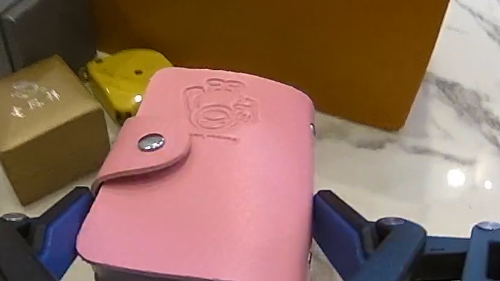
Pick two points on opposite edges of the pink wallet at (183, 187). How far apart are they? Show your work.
Physical size ≈ 6.5 cm
Edges: (97, 179), (312, 199)
Size in the image = sqrt((312 - 97)^2 + (199 - 179)^2) = 216 px
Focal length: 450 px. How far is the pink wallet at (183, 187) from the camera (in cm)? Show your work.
Distance = focal length * physical size / size in the image = 450 * 6.5 / 216 = 13.5 cm
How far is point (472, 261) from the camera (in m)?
0.07
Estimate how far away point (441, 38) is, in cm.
35.1
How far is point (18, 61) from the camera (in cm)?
24.4
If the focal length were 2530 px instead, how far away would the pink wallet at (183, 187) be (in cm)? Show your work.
Distance = focal length * physical size / size in the image = 2530 * 6.5 / 216 = 76.1 cm
